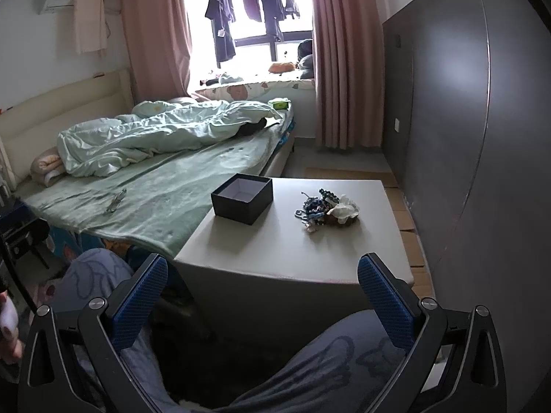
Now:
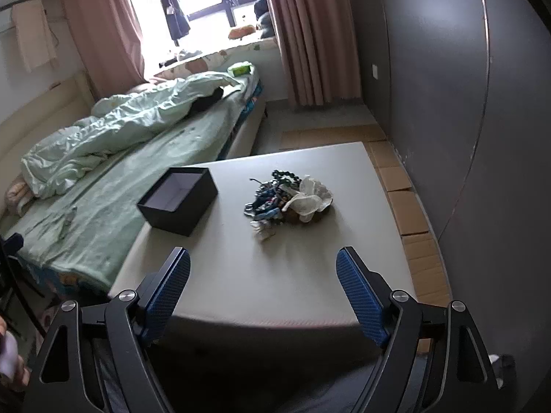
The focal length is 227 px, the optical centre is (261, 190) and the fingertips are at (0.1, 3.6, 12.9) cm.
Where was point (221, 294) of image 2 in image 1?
[281, 262]
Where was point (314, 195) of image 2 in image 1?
[349, 206]
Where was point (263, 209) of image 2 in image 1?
[314, 211]
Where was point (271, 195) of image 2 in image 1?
[319, 203]
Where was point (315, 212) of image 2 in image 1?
[348, 217]
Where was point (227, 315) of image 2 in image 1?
[286, 274]
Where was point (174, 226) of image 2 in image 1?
[241, 215]
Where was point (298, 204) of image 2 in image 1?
[337, 211]
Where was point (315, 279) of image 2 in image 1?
[347, 258]
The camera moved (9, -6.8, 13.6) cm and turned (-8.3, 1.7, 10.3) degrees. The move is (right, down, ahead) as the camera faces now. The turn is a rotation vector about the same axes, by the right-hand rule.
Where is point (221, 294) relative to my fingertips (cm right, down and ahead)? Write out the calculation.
In image 1: (281, 262)
Lens distortion: too large to triangulate
Estimated depth: about 25.9 cm
Right of the camera: about -5.0 cm
Down from the camera: about 13.0 cm
Offset = (right, down, depth) - fingertips = (-5.0, 13.0, 25.9) - (0.1, 3.6, 12.9) = (-5.1, 9.4, 13.0) cm
Between the fingers? no
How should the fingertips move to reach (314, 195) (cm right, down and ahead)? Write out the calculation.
In image 1: (349, 206)
Lens distortion: small
With the camera's turn undone = (349, 206) rotated by (8.3, -1.7, -10.3) degrees = (340, 158)
Disparity in y = 158 - 195 = -37 px
Pixels from centre = 158 - 190 = -32 px
Depth = (focal length * move down - pixels from centre * move ahead) / disparity = (227 * (-6.8) - (-32) * 13.6) / (-37) = (-1543.6 - (-435.2)) / (-37) = -1108.4 / (-37) = 30.0 cm
Right of the camera = (x - centre x) * depth / focal length = (314 - 261) * 30.0 / 227 = 7.0 cm
Down from the camera = (y - centre y) * depth / focal length = (195 - 190) * 30.0 / 227 = 0.7 cm
Offset = (right, down, depth) - fingertips = (7.0, 0.7, 30.0) - (0.1, 3.6, 12.9) = (6.9, -2.9, 17.1) cm
Between the fingers? no
